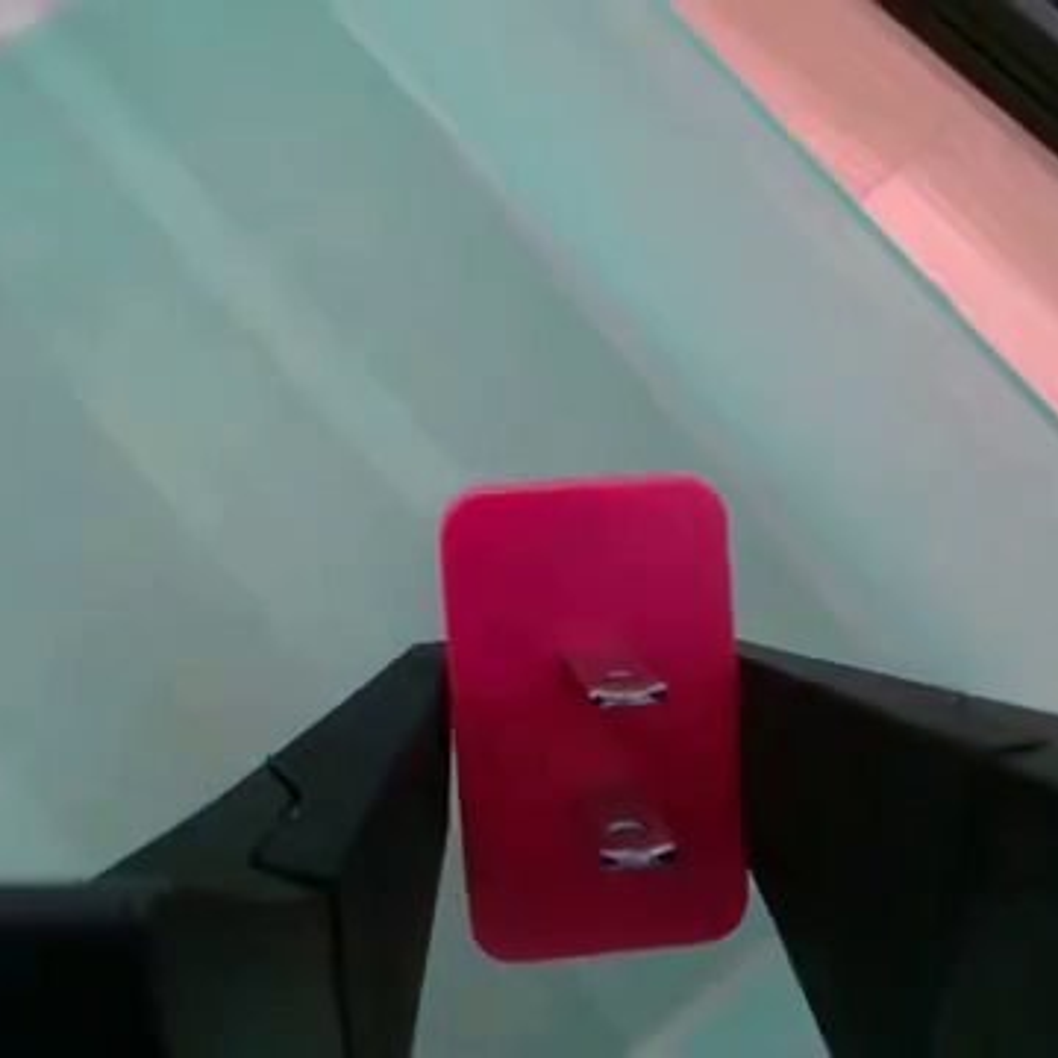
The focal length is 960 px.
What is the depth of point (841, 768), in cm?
7.5
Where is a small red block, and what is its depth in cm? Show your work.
Position in the image: (589, 706)
Edges: (579, 484), (610, 953)
Size in the image = √((610 - 579)² + (953 - 484)²) = 470 px
Real size ≈ 4.8 cm
Depth = focal length × real size / size in the image = 960 × 4.8 / 470 = 9.8 cm
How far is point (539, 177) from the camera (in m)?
0.203
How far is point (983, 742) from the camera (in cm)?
6.7
